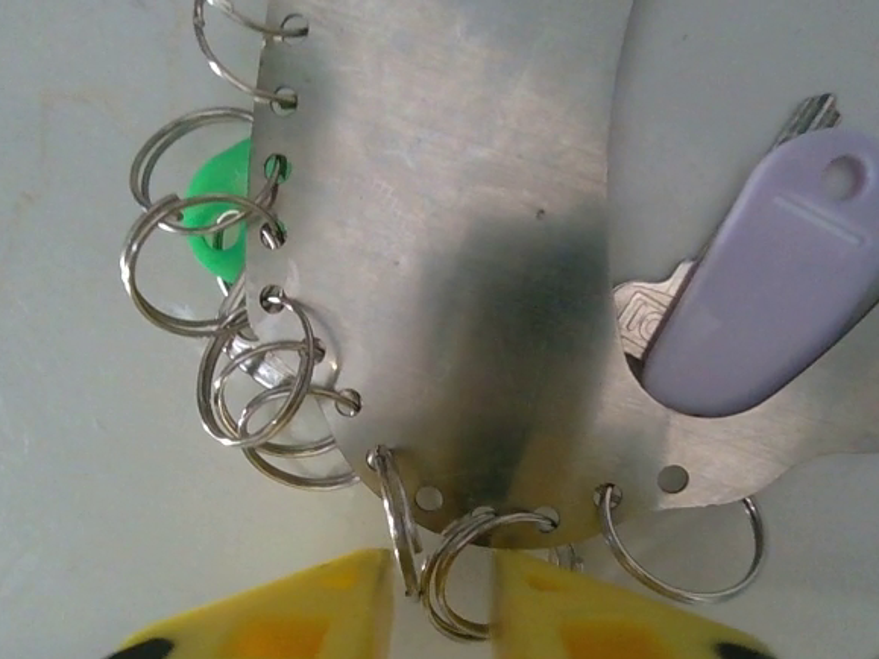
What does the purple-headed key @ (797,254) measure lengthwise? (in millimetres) 44mm
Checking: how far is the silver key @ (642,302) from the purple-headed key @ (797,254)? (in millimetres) 22mm
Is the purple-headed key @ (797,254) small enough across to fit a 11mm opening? no
